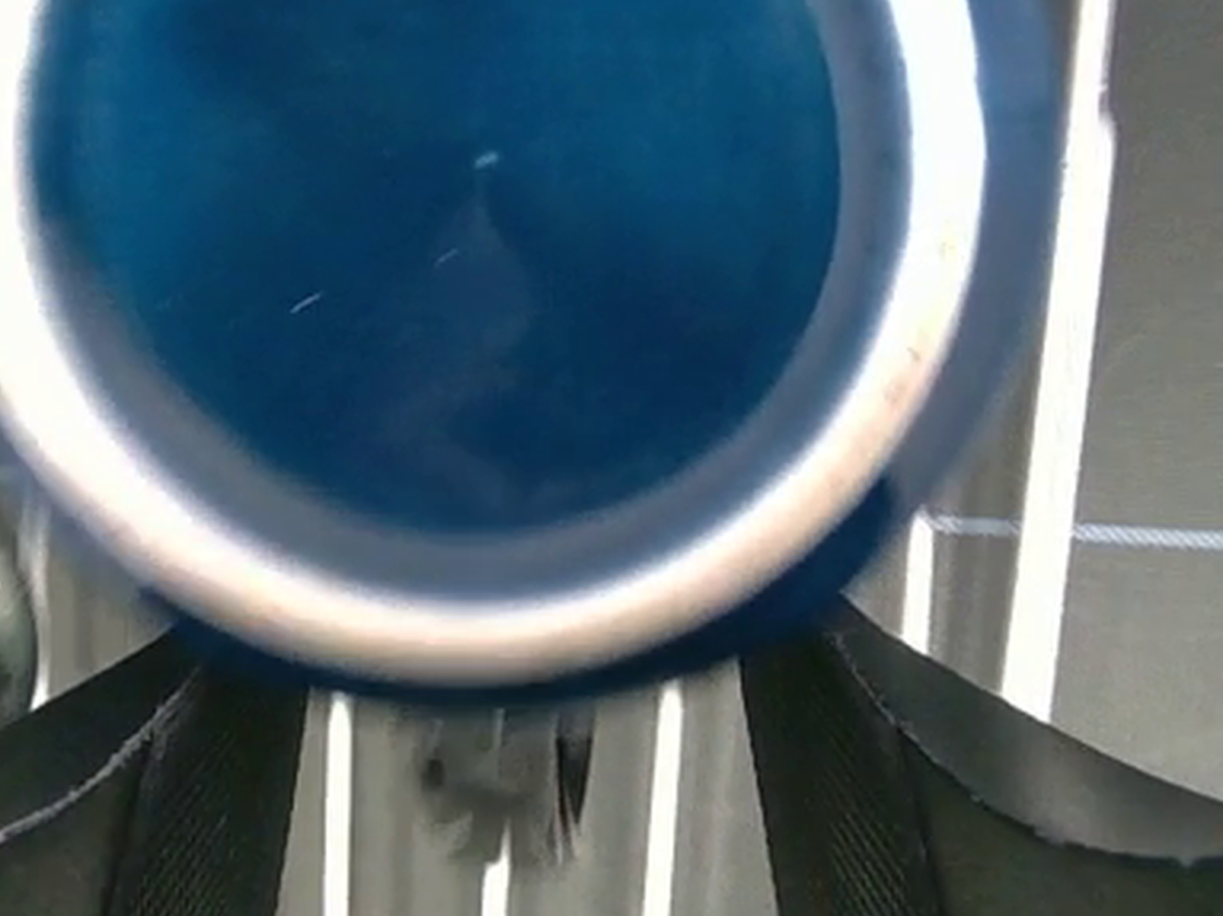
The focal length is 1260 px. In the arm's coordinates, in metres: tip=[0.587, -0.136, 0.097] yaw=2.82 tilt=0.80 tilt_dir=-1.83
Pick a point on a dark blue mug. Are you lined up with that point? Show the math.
Dark blue mug: at (490, 145)
Going straight down, the gripper lands at: (524, 575)
Offset right in the image ≈ 0.002 m
Offset up in the image ≈ 0.043 m
Image right, in the arm's axes = (cos(yaw), sin(yaw)) = (cos(2.82), sin(2.82)) = (-0.949, 0.316)
Image up, in the arm's axes = (-sin(yaw), cos(yaw)) = (-0.316, -0.949)
Move = offset right × image right + offset up × image up = 0.002 × (-0.949, 0.316) + 0.043 × (-0.316, -0.949) = (-0.015, -0.040) m
Target = tip + move = (0.587, -0.136) + (-0.015, -0.040) = (0.572, -0.176) m
Distance to move = √((-0.015)² + (-0.040)²) = 0.043 m
Lined up (within 0.02 m)? 0.043 ≥ 0.02, so no
